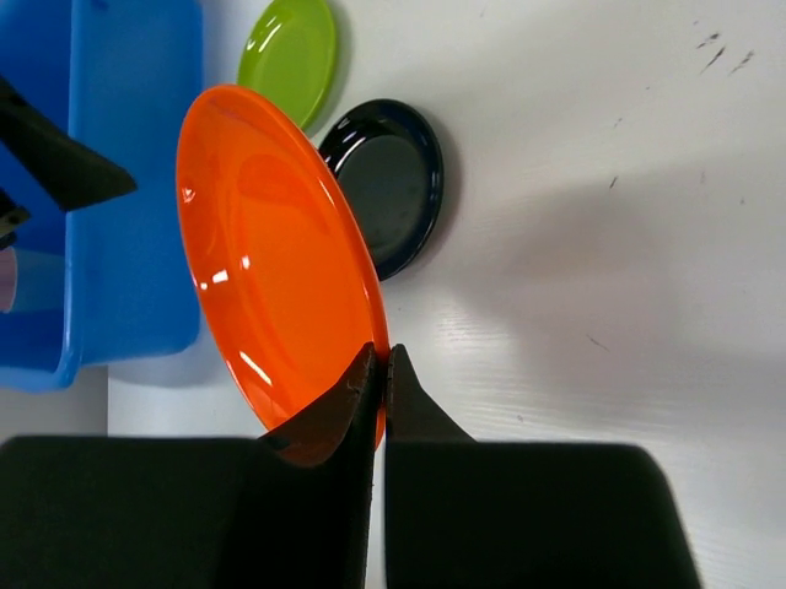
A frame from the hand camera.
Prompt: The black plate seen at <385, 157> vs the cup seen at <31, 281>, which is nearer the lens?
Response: the black plate

